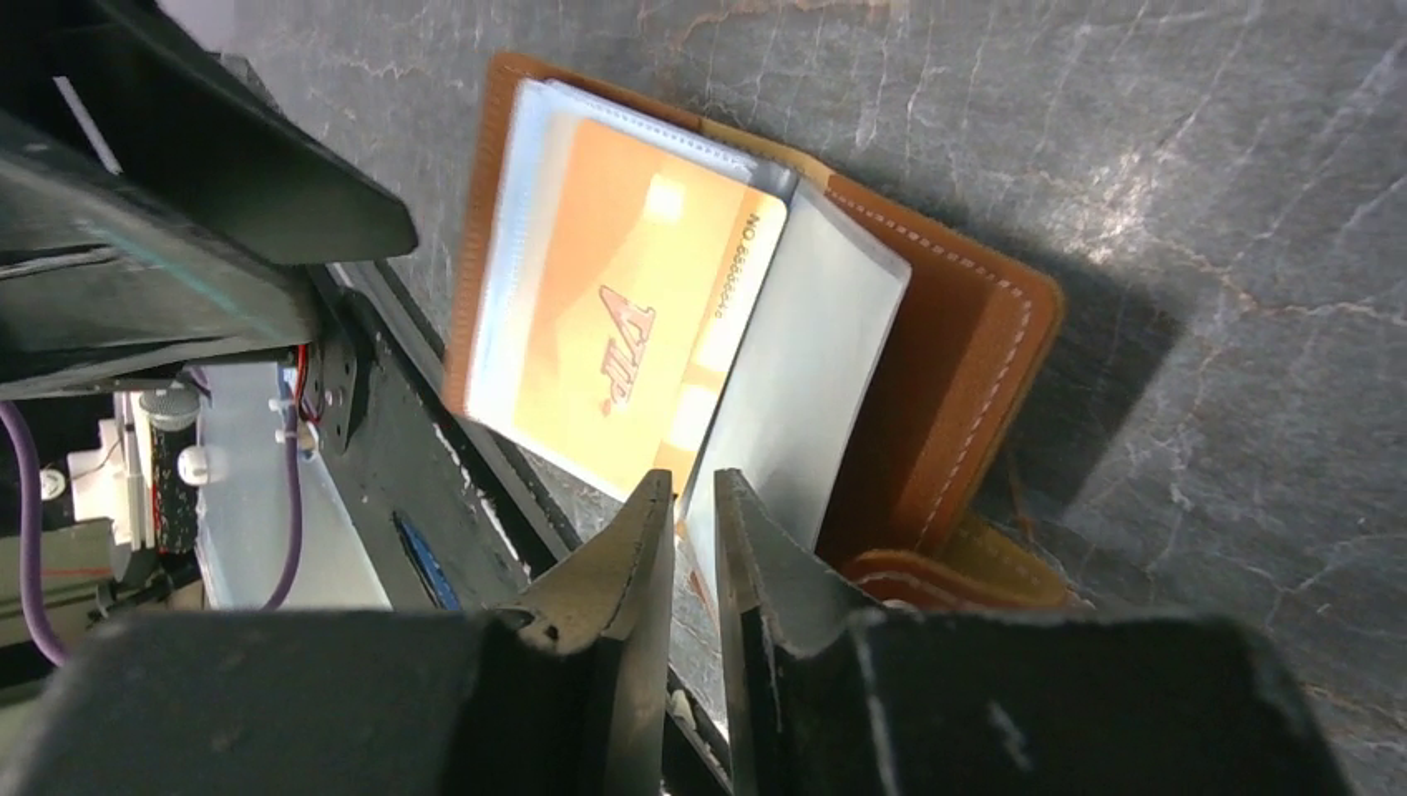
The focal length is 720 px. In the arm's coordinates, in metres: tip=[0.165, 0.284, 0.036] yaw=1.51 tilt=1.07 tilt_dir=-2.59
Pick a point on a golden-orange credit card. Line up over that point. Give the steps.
Golden-orange credit card: at (666, 231)
Where the gripper would land: (782, 466)
Offset right in the picture ≈ -0.017 m
Offset up in the picture ≈ 0.054 m
Picture right, in the arm's axes = (cos(yaw), sin(yaw)) = (cos(1.51), sin(1.51)) = (0.061, 0.998)
Picture up, in the arm's axes = (-sin(yaw), cos(yaw)) = (-0.998, 0.061)
Move = offset right × picture right + offset up × picture up = -0.017 × (0.061, 0.998) + 0.054 × (-0.998, 0.061) = (-0.055, -0.014) m
Goal = tip + move = (0.165, 0.284) + (-0.055, -0.014) = (0.110, 0.270) m
Distance to move = √((-0.055)² + (-0.014)²) = 0.057 m
Lined up to begin with (within 0.02 m)? 0.057 ≥ 0.02, so no
